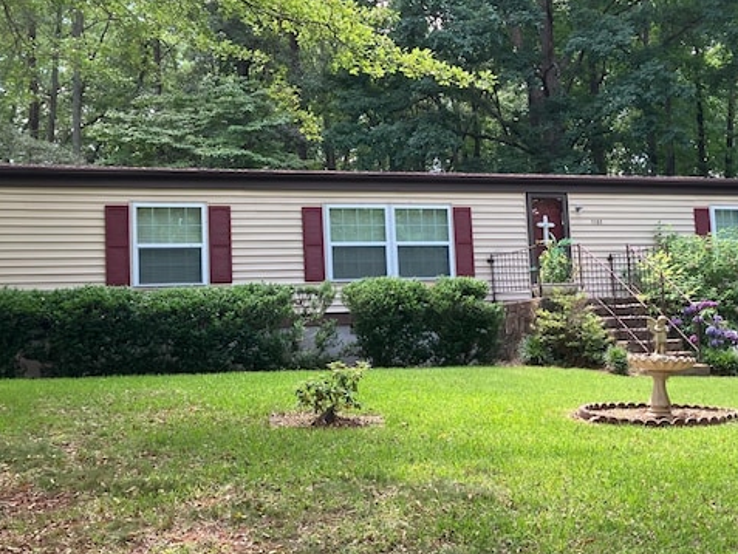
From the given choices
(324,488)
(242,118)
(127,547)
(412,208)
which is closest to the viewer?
(127,547)

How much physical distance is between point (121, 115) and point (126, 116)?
0.13 meters

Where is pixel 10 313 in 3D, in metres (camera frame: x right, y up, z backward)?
(-4.50, -0.45, -9.89)

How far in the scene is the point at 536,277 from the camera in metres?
13.9

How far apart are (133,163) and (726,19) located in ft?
57.6

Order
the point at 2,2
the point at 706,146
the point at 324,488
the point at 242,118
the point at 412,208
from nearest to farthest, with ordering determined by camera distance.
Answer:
the point at 324,488
the point at 2,2
the point at 412,208
the point at 242,118
the point at 706,146

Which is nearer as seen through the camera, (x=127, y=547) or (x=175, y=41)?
(x=127, y=547)

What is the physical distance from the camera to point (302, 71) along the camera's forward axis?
74.9ft

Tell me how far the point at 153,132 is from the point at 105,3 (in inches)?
527

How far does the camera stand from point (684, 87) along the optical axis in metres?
21.1

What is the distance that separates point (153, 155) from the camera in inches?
850

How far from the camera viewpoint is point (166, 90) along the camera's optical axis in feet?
76.3

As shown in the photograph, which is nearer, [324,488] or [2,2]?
[324,488]

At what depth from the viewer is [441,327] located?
38.0ft

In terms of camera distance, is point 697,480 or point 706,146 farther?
point 706,146

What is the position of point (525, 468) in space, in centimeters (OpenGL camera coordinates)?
(98, -120, -495)

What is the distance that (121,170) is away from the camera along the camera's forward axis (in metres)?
11.7

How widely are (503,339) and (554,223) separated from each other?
2895 mm

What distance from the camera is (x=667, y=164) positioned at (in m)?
25.9

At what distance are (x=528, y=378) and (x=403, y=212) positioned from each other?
4.40 m

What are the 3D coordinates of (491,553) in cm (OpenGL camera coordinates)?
(57, -127, -366)

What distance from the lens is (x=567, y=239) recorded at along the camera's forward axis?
1414cm

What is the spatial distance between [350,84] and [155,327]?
1419 centimetres
